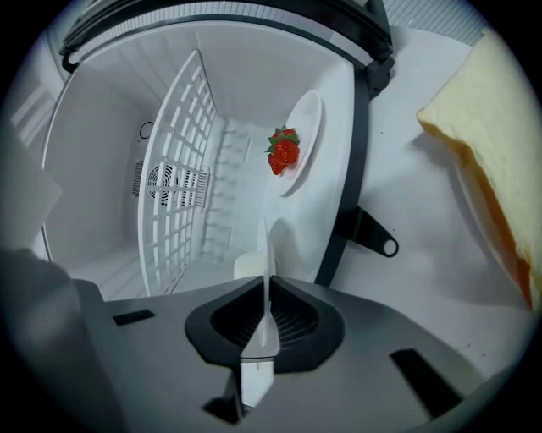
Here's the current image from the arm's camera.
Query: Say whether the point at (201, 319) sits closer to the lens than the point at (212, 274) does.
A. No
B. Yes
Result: B
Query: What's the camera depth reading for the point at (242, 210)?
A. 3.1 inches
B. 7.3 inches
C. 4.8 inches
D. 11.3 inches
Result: D
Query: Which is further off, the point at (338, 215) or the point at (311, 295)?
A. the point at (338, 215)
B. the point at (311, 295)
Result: A
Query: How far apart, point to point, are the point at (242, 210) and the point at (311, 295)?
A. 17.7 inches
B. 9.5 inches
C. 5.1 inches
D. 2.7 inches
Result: B
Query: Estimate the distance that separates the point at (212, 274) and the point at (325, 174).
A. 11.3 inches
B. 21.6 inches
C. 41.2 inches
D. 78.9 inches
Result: A
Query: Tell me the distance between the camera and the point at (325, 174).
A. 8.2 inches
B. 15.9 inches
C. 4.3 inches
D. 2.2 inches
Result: C
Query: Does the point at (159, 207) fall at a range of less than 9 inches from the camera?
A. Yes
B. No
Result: A
